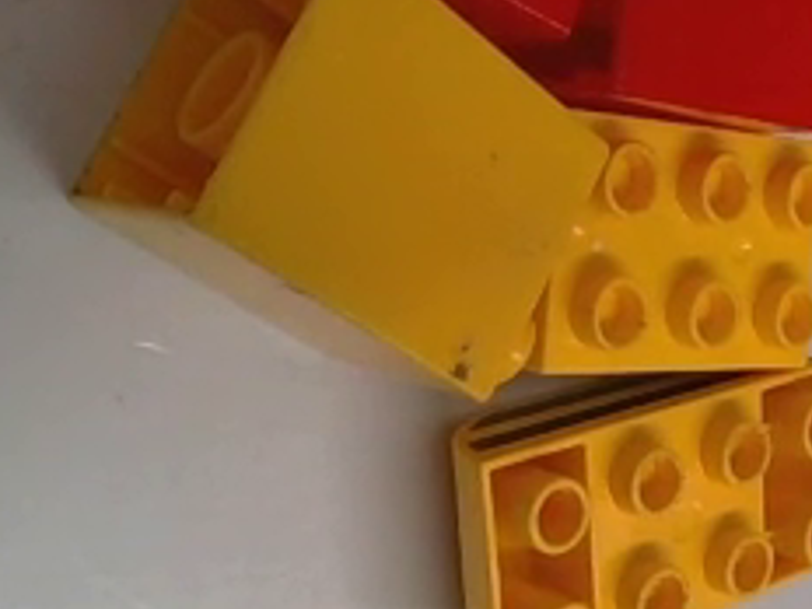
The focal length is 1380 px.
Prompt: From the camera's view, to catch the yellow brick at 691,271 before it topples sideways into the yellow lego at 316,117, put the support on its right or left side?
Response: Left

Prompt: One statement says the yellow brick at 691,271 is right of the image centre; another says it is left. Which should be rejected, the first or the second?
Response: The second

